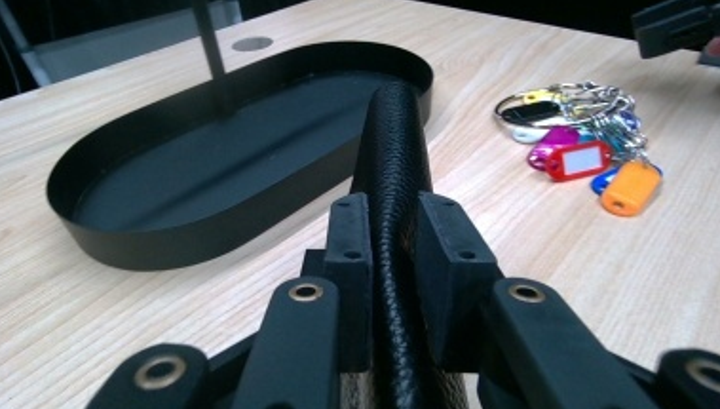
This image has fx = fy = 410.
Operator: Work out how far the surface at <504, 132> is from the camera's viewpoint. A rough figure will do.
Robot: 0.32 metres
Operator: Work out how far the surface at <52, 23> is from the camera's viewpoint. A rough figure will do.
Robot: 1.50 metres
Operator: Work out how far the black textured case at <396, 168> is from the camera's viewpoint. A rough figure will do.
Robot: 0.14 metres
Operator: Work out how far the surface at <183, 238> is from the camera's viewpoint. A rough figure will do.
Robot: 0.22 metres
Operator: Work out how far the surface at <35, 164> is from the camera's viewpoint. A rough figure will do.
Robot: 0.32 metres
